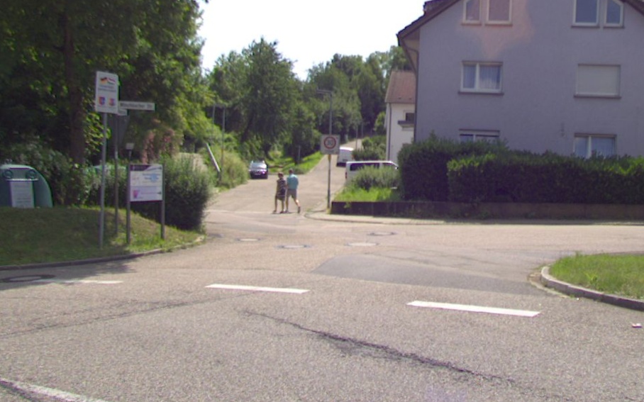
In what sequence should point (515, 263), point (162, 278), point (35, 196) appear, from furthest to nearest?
point (35, 196)
point (515, 263)
point (162, 278)

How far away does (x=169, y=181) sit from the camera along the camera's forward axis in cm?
1848

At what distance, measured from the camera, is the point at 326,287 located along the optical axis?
9.65m

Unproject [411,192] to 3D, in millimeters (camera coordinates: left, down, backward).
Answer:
(-3398, -302, -26524)

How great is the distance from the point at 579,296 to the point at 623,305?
0.82 meters

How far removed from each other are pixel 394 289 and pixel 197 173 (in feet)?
35.5

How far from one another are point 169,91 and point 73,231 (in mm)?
11303

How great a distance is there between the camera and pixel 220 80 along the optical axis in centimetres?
8116

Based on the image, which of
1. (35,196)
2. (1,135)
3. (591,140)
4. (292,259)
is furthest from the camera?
(591,140)

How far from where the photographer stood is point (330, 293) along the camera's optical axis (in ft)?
29.8

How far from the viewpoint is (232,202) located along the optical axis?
115 ft

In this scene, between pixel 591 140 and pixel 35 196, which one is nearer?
pixel 35 196

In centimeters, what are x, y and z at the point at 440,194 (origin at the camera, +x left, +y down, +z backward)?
(-446, -22, -2629)

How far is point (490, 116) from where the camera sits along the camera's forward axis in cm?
2891

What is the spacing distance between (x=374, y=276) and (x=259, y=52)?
228 feet

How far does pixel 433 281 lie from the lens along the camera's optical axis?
9923 mm

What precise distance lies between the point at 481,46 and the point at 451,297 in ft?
72.6

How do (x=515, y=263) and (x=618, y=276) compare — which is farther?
(x=515, y=263)

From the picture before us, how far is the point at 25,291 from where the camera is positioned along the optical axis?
1028 cm

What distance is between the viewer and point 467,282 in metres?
9.79

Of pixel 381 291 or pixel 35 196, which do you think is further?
pixel 35 196

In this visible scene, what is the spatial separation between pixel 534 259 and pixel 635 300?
5.53 metres

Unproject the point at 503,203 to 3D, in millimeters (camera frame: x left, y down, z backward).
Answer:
(-6339, 62, -24205)
